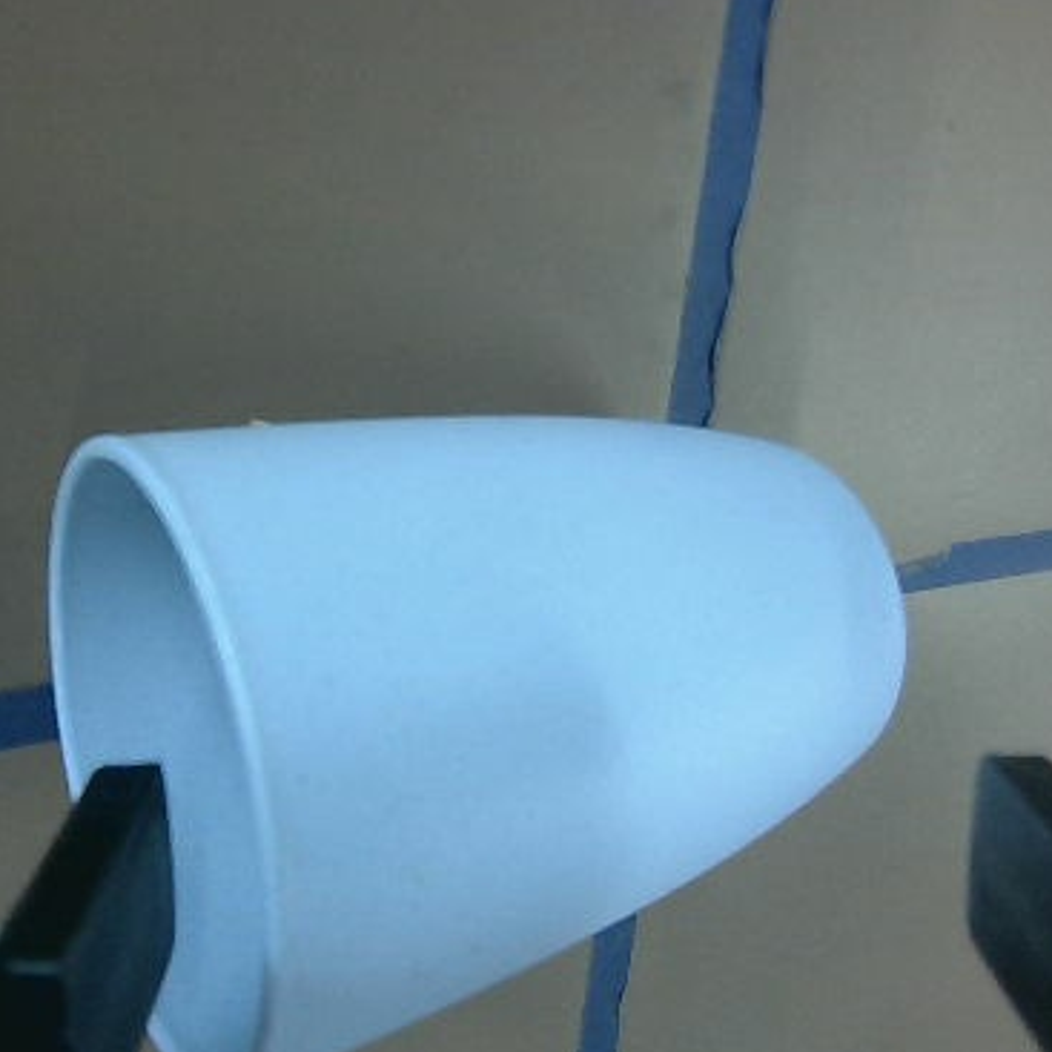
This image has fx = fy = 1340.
(1) how long the cup in real life
I need it in m. No need to be exact. Format: JSON
Solution: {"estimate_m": 0.11}
(2) Check whether the width of the cup is under 0.04 m. Format: JSON
Solution: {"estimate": false}
